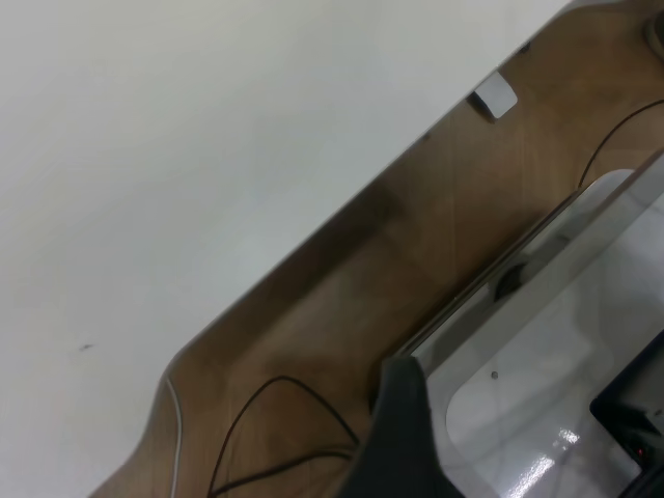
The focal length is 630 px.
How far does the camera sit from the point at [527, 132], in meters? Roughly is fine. 1.06m.
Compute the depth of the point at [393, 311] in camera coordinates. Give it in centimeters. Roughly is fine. 98cm.
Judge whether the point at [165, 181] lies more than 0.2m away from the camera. Yes.
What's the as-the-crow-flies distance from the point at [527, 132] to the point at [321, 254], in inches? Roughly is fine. 16in.
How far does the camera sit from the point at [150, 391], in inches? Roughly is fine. 12in.
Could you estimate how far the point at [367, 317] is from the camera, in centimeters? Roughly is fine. 97cm.
